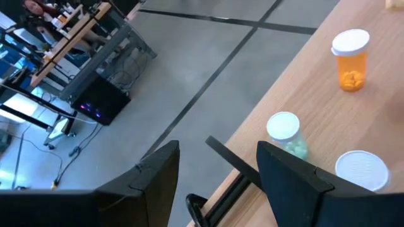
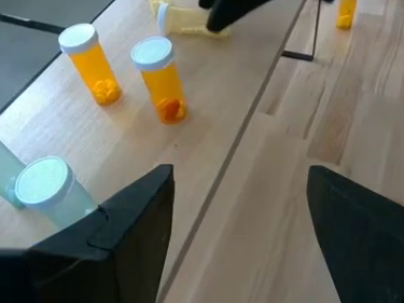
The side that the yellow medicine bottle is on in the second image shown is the left.
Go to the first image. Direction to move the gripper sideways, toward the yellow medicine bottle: right.
